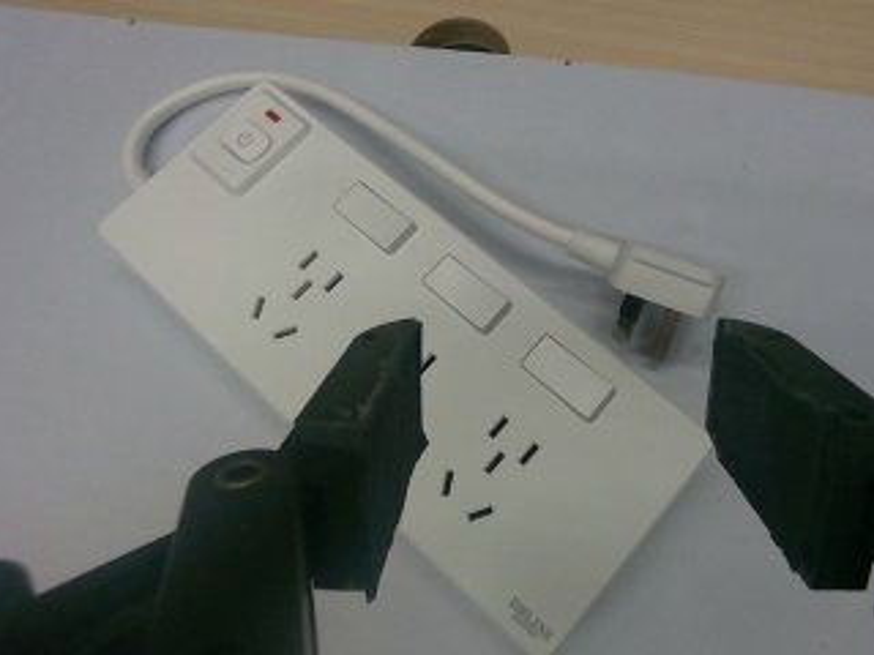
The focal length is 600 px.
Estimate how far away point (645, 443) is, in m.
0.18
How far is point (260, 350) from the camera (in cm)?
19.7
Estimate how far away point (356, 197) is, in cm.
21.1
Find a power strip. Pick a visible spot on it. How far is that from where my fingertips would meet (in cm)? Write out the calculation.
Where the fingertips would meet: pixel (559, 361), depth ≈ 11.2 cm
Power strip: pixel (290, 249), depth ≈ 20.7 cm
Ahead = object depth - fingertip depth = 20.7 - 11.2 = 9.5 cm
Right of the fingertips ≈ -8.6 cm
Down from the fingertips ≈ -3.3 cm
Straight-line distance = √(ahead² + right² + down²) = √(9.5² + (-8.6)² + (-3.3)²) = 13.2 cm
